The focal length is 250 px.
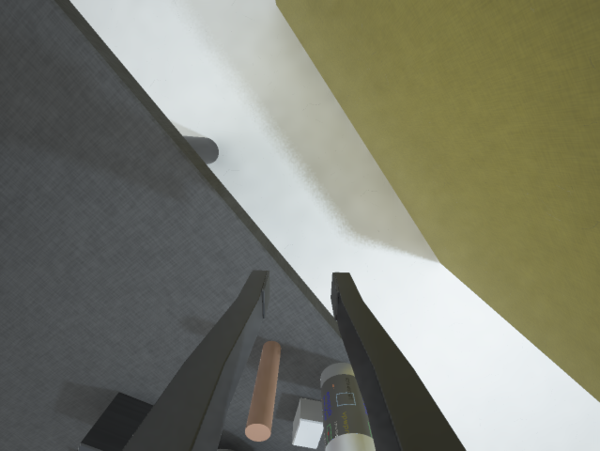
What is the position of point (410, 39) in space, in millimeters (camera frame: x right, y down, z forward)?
(129, -215, 285)

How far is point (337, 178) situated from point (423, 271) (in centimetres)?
52.2

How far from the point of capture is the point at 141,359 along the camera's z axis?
0.945 ft

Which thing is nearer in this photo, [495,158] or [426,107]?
[495,158]

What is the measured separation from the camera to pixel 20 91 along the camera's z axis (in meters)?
0.203

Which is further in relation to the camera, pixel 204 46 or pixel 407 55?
pixel 204 46

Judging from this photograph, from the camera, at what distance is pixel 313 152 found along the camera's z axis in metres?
0.864

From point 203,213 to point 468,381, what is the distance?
59.03 inches

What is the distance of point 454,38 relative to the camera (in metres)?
0.227

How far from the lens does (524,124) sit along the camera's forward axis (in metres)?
0.219

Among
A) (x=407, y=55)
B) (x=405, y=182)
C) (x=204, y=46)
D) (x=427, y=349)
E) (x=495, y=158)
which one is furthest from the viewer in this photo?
(x=427, y=349)

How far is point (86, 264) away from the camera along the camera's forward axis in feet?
0.823

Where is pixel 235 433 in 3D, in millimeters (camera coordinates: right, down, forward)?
(-85, 273, 324)

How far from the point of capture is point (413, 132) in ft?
1.435

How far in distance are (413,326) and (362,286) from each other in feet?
1.017

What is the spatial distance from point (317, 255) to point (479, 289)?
1.734 feet

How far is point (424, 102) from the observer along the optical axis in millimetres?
342
